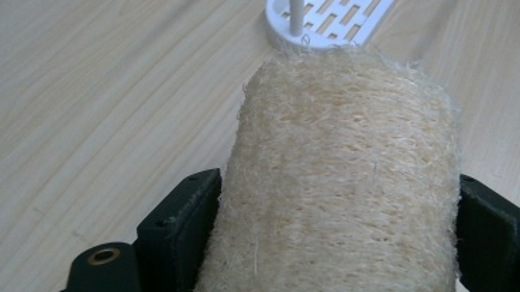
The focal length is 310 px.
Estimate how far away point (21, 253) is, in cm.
14.4
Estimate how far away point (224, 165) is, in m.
0.162
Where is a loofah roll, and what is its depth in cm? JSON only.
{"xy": [330, 263], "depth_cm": 5.6}
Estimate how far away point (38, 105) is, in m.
0.177
